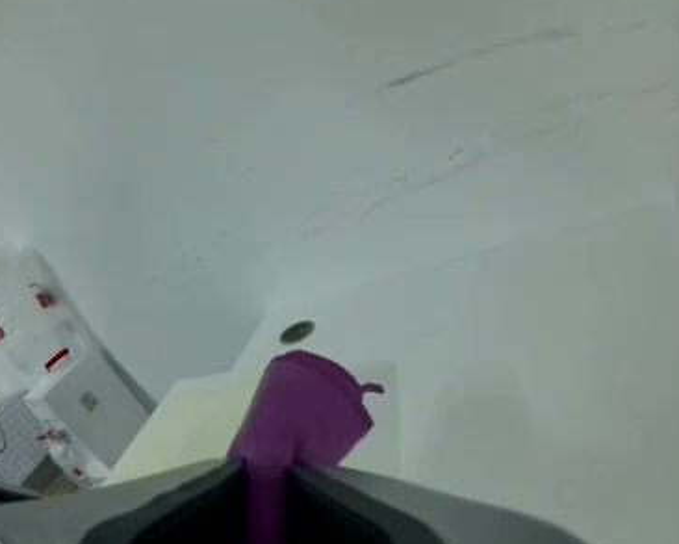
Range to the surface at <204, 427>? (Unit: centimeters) 24.9 cm
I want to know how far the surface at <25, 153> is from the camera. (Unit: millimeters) 494 mm
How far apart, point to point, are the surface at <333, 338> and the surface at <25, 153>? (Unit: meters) 1.033 m
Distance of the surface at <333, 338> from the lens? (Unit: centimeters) 44.1 cm
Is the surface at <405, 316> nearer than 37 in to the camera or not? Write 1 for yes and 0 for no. 1
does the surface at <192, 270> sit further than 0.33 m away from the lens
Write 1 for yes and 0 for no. 1
